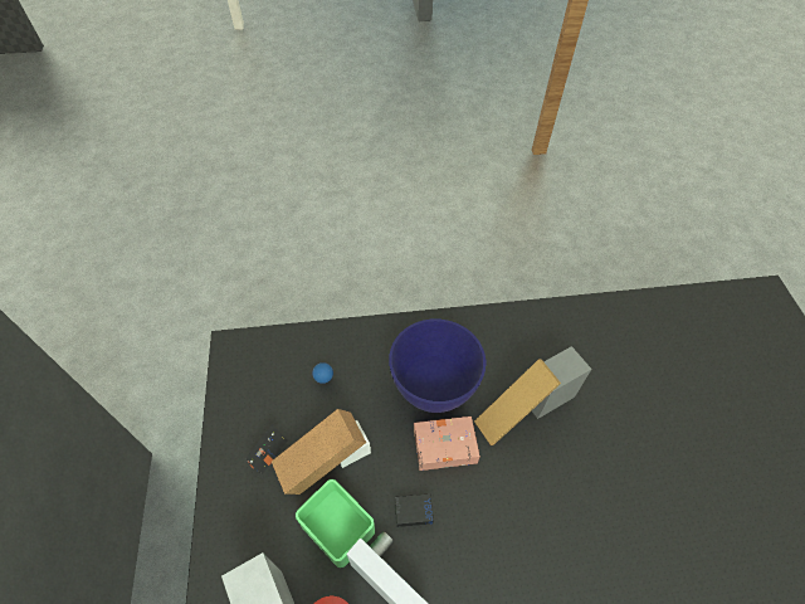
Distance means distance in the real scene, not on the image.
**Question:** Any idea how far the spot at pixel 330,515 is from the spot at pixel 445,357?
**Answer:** 0.371 meters

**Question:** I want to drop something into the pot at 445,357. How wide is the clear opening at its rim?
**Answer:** 0.167 meters

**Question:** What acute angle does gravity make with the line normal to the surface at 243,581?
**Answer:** 0°

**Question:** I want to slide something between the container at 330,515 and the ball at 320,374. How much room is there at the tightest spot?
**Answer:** 0.200 meters

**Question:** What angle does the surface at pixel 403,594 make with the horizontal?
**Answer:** 0°

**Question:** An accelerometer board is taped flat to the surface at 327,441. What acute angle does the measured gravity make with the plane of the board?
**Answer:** 61°

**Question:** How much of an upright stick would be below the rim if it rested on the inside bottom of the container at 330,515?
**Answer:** 0.052 meters

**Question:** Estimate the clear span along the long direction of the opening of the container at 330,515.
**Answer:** 0.098 meters

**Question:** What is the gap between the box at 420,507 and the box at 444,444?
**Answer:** 0.047 meters

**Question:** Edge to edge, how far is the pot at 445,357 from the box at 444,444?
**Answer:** 0.014 meters

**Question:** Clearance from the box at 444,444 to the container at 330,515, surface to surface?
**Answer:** 0.123 meters

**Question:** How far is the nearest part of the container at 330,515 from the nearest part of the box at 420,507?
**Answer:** 0.037 meters

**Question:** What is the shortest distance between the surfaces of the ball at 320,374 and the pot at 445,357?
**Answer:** 0.120 meters

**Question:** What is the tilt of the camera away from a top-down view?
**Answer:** 35°

